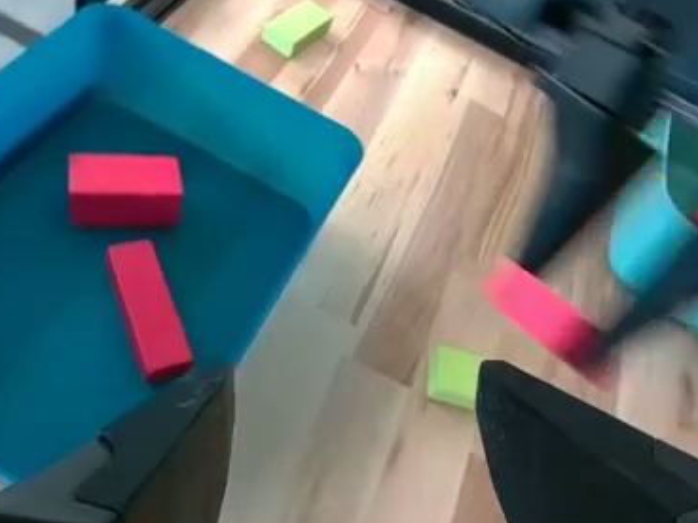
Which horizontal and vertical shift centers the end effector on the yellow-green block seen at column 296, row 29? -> Left 0.9 inches and up 3.1 inches
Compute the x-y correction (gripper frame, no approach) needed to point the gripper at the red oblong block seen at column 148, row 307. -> Left 3.7 inches and down 2.6 inches
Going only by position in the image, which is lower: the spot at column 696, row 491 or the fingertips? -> The spot at column 696, row 491
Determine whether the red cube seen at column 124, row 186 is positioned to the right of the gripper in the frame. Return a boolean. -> False
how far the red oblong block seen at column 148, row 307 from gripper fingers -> 9.0 inches
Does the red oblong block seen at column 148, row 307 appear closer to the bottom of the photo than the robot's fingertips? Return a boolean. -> False
